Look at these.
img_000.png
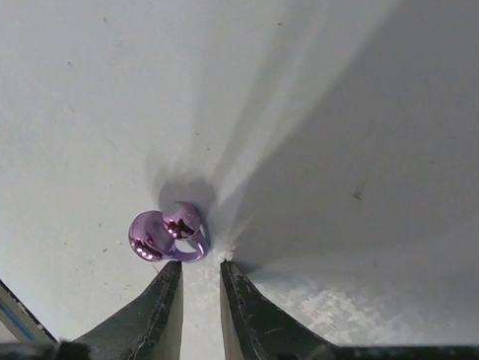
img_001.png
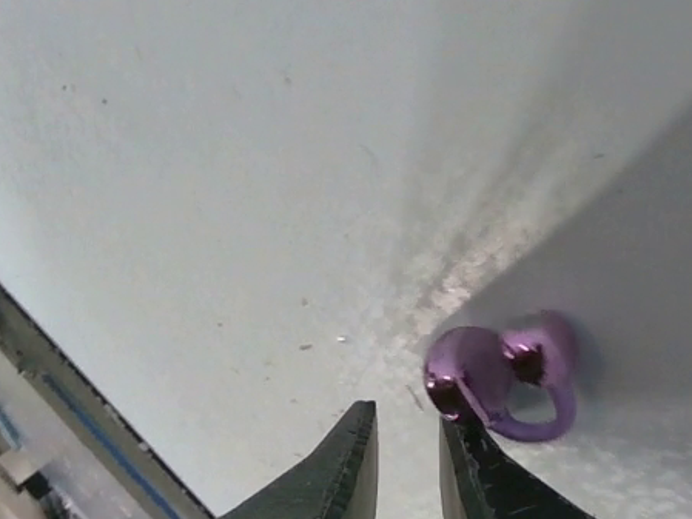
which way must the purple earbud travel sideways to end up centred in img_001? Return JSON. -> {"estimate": "left"}
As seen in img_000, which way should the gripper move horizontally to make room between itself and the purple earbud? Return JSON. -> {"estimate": "right"}
